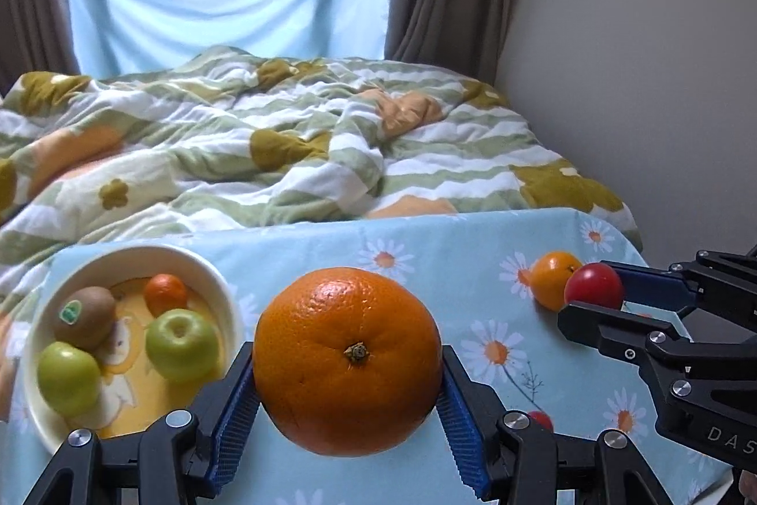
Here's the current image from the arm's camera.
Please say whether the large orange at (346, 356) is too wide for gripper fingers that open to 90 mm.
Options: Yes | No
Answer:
No
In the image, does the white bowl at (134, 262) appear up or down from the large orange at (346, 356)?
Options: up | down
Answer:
up
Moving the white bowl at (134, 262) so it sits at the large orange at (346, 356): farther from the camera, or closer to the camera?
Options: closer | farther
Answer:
closer
